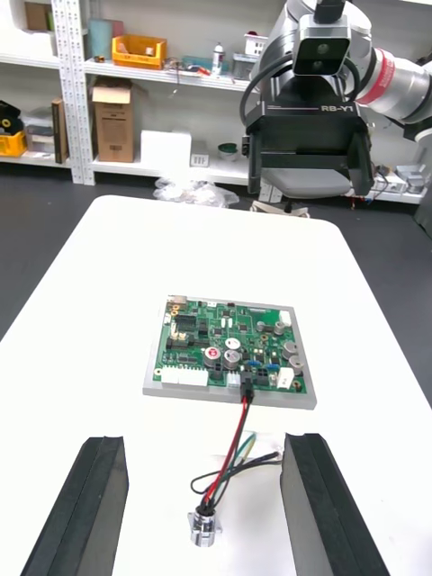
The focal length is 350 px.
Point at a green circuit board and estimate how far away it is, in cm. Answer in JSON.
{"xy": [260, 343], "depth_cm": 45.8}
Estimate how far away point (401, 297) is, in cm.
201.2
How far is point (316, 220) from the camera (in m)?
1.10
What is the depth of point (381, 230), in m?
2.67
